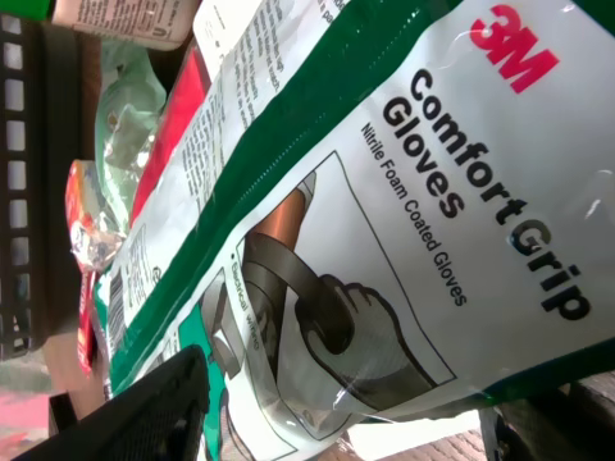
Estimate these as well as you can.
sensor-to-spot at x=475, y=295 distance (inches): 3
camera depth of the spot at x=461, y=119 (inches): 3
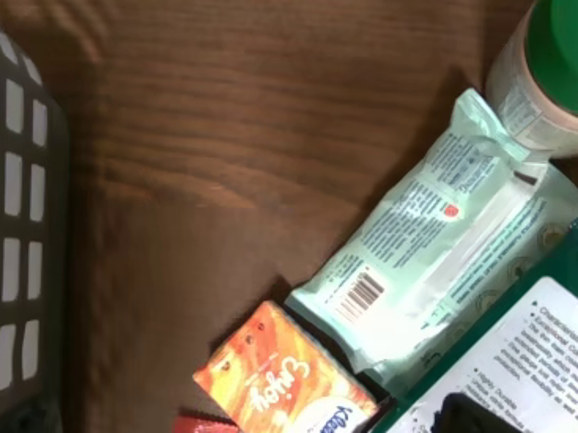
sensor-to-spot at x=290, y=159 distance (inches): 11
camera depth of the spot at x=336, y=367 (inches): 9
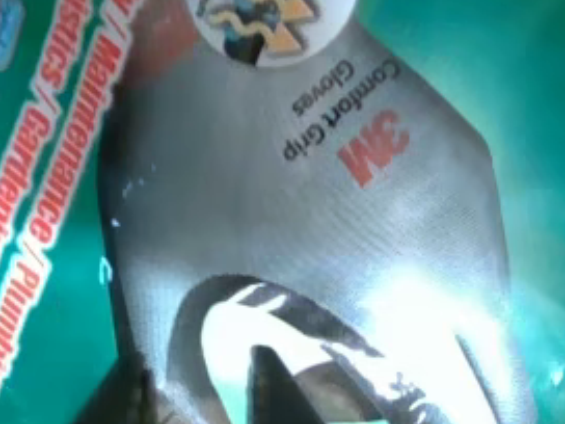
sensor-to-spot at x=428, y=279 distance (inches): 5
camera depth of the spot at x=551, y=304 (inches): 5
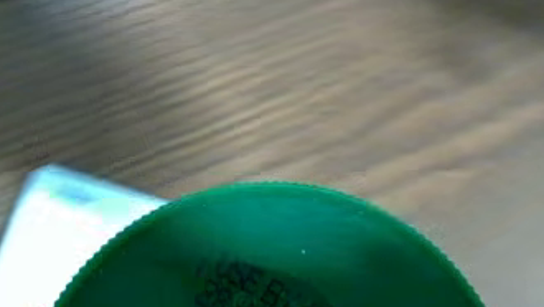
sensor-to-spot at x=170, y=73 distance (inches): 10
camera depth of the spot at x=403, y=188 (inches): 12
